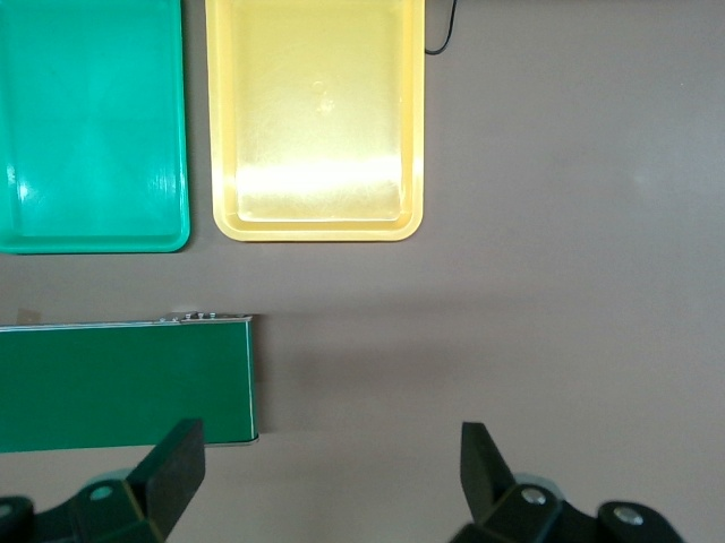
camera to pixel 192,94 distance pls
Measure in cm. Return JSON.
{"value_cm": 55.5}
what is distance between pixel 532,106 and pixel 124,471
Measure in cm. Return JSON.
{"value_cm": 74.4}
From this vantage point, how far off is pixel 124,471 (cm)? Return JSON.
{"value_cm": 59.8}
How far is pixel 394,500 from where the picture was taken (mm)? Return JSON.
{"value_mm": 627}
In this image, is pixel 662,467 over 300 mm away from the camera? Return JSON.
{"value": true}
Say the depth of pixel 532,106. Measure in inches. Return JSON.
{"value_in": 22.8}
